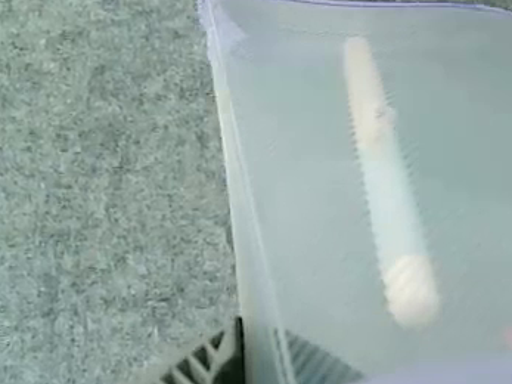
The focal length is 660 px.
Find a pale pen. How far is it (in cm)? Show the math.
Location: (388, 189)
Edges: (364, 187), (407, 176)
Apparent size = sqrt((407 - 364)^2 + (187 - 176)^2) = 44 px
True size ≈ 1.6 cm
Distance from the camera = focal length * true size / apparent size = 660 * 1.6 / 44 = 24.0 cm
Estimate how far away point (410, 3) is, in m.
0.26
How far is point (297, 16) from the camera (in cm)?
25.5
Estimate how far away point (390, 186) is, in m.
0.23
